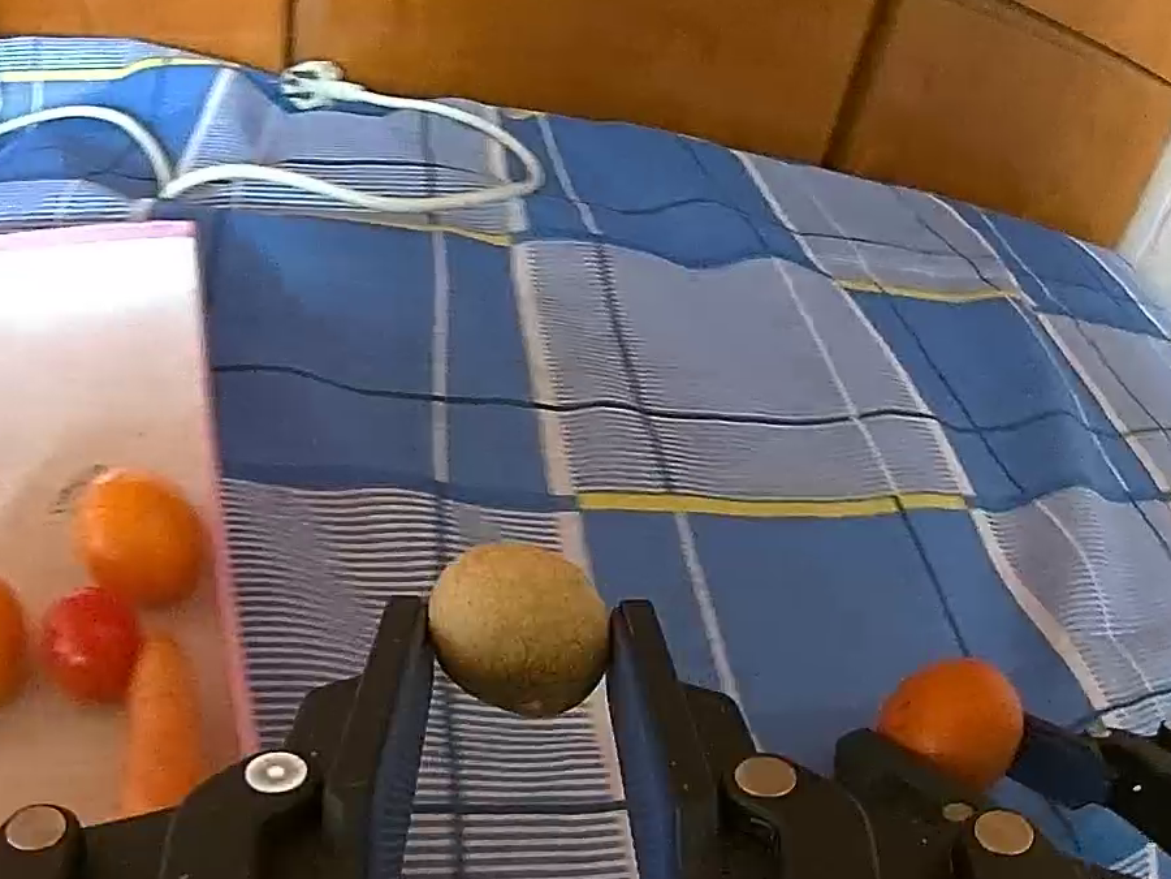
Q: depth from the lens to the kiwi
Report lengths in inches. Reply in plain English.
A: Somewhere near 4.3 inches.
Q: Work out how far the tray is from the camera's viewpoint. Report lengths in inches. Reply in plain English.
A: 9.8 inches or so.
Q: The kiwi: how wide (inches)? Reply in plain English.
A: The kiwi: about 1.0 inches.
